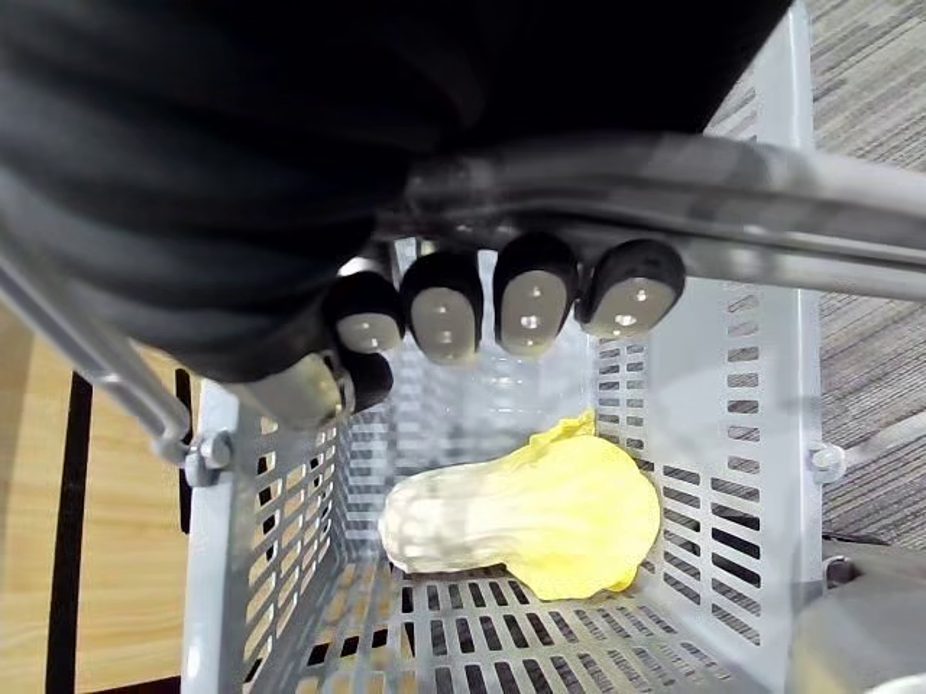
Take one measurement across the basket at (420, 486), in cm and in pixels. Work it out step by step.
Physical size ≈ 23.3 cm
Edge pixels: (199, 487), (817, 486)
Size in the image = √((817 − 199)² + (487 − 486)²) = 618 px
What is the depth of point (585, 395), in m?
0.358
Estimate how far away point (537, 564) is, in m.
0.295
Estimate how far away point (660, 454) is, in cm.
28.2
